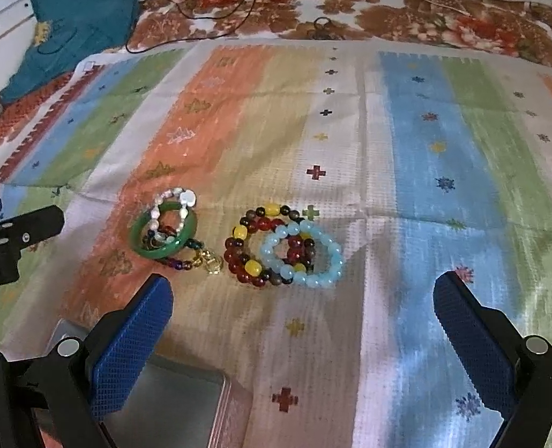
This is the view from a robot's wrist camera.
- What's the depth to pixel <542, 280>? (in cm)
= 23.3
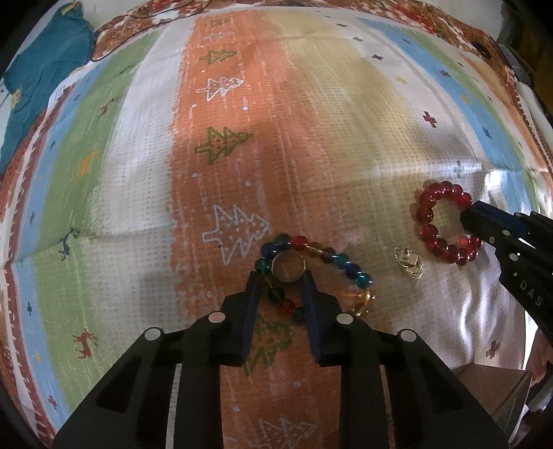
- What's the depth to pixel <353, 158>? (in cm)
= 13.6
